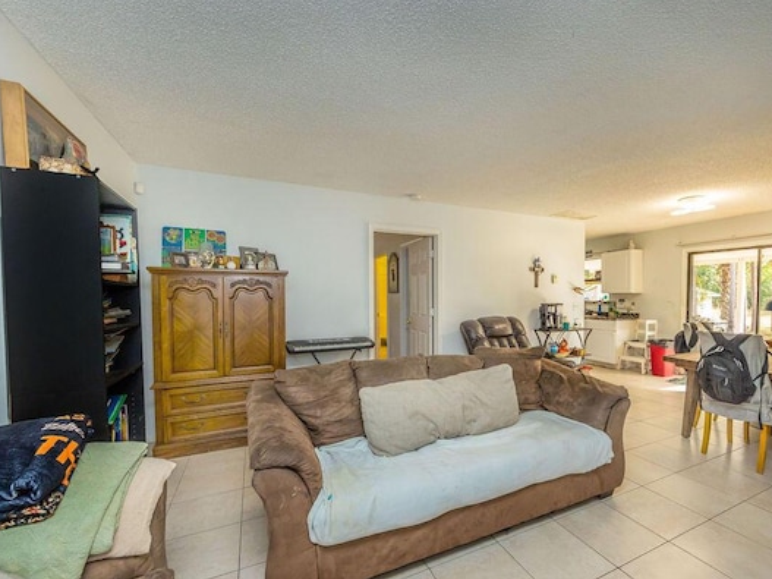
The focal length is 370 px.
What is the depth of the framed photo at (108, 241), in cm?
215.6
